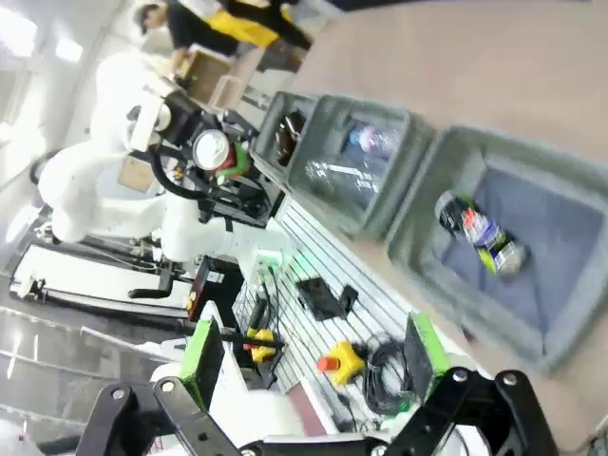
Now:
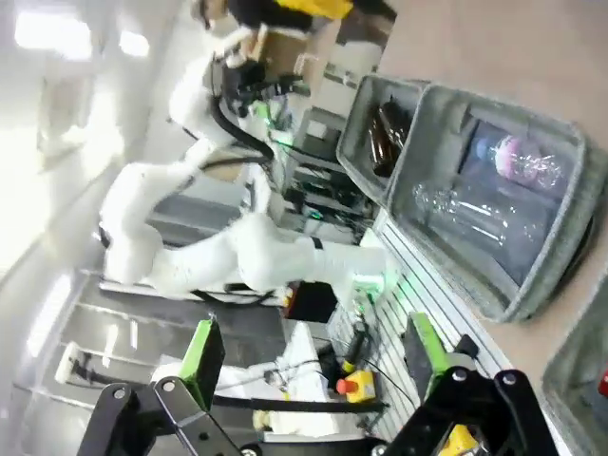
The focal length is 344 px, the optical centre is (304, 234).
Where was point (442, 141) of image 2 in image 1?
[329, 134]
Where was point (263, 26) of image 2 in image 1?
[194, 45]
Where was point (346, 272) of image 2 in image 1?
[251, 248]
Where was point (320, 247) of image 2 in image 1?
[230, 229]
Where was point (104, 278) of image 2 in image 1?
[15, 280]
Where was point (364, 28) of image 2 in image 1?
[285, 56]
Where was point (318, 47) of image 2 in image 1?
[240, 71]
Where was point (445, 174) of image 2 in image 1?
[329, 155]
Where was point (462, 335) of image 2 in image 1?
[344, 287]
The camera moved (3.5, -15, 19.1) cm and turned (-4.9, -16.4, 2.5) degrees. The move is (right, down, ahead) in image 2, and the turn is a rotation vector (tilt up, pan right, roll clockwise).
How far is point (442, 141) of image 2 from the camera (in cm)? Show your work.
Match in image 1: (329, 134)
Lens distortion: too large to triangulate
Estimated depth ≈ 50.4 cm
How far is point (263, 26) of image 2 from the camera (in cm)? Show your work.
Match in image 1: (194, 45)
Lens distortion: too large to triangulate
Estimated depth ≈ 211.6 cm
